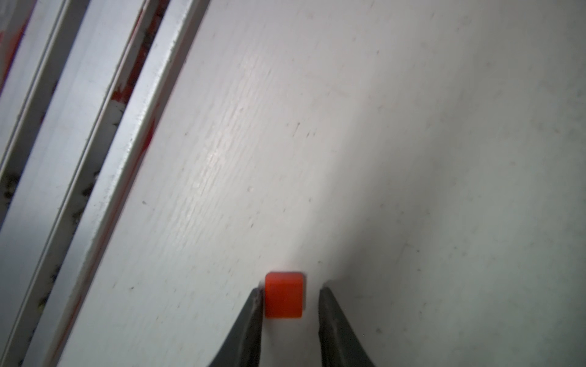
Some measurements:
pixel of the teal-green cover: not found
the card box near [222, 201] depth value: not visible
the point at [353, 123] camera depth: 9.5 centimetres
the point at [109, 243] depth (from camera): 9.5 centimetres
